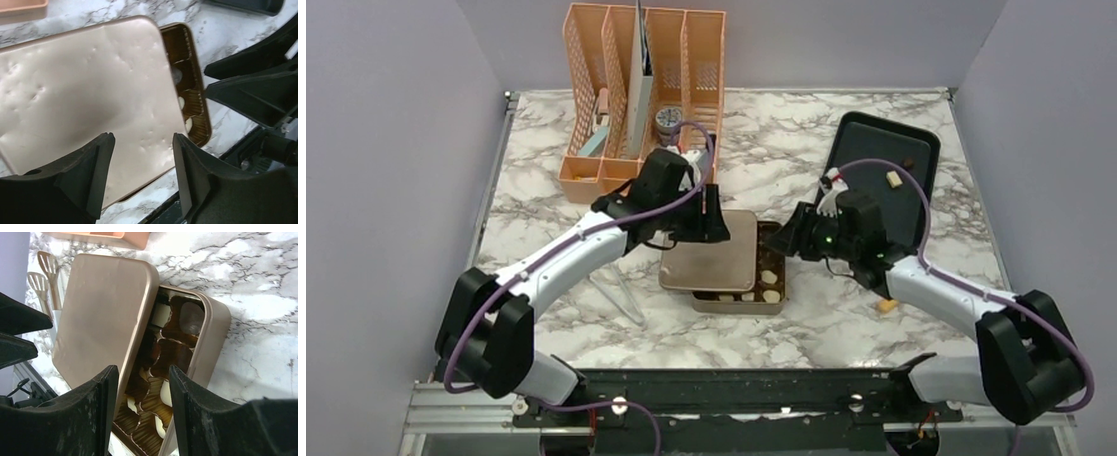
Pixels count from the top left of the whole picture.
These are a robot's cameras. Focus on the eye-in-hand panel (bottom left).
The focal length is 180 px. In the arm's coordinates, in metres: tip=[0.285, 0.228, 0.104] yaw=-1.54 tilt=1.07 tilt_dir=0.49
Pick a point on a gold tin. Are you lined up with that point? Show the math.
Gold tin: pixel (212, 339)
Going straight down, the gripper lands at: (193, 363)
Error right in the picture ≈ 0.038 m
Error up in the picture ≈ 0.024 m
Picture right, in the arm's axes = (cos(yaw), sin(yaw)) = (cos(-1.54), sin(-1.54)) = (0.031, -1.000)
Picture up, in the arm's axes = (-sin(yaw), cos(yaw)) = (1.000, 0.031)
Move = error right × picture right + error up × picture up = 0.038 × (0.031, -1.000) + 0.024 × (1.000, 0.031) = (0.025, -0.037) m
New position = tip + move = (0.285, 0.228) + (0.025, -0.037) = (0.310, 0.191) m
Distance to move = √(0.025² + (-0.037)²) = 0.045 m
Lined up (within 0.02 m)? 0.045 ≥ 0.02, so no
